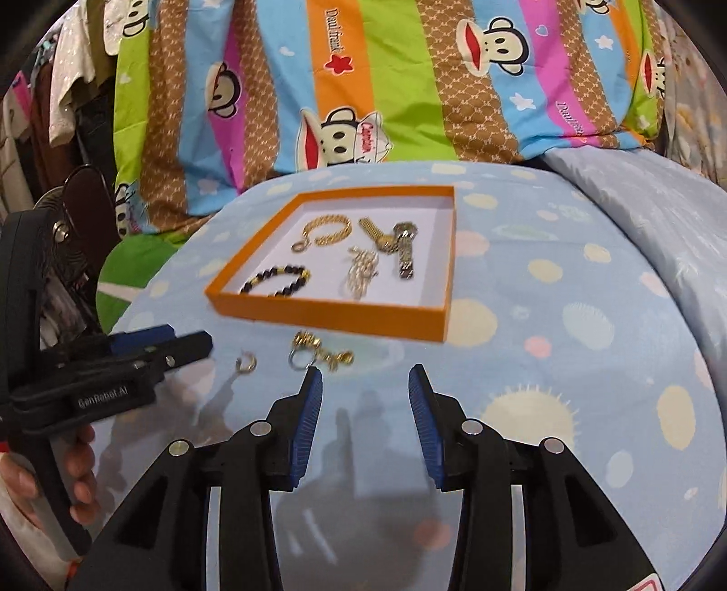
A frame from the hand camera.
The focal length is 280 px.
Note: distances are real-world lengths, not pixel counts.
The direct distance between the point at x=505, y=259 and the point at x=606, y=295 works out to 10.6 cm.
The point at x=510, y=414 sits 13.9 cm from the camera.
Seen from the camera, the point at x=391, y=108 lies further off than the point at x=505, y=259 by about 27.0 cm.
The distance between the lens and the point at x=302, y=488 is 13.0 cm.
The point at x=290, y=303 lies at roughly 19.9 cm from the camera.
